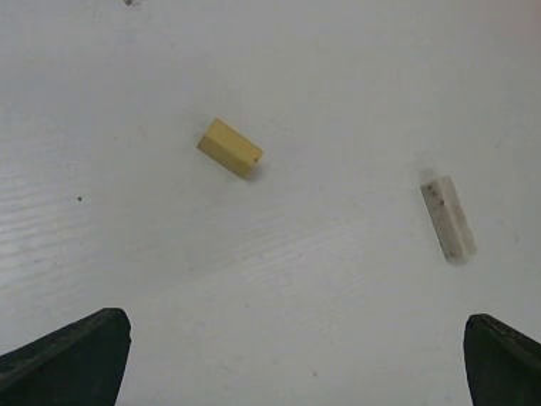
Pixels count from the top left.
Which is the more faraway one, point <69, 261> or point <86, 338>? point <69, 261>
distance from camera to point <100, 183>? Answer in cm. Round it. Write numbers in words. thirty centimetres
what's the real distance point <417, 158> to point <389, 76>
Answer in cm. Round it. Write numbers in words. six centimetres
